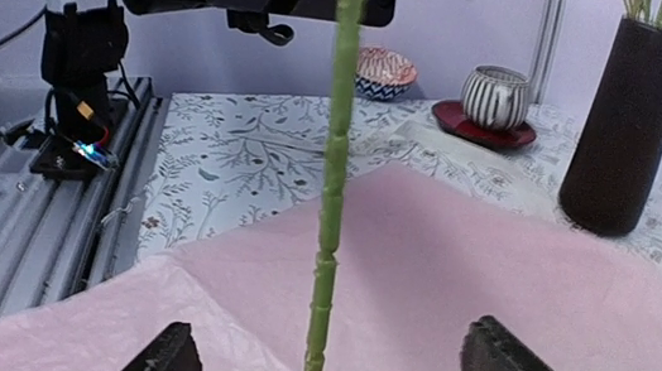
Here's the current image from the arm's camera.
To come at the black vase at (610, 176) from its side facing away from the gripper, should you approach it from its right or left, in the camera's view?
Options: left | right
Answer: right
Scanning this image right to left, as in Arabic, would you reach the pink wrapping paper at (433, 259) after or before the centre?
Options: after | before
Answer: before
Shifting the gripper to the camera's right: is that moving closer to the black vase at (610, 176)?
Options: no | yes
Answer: yes
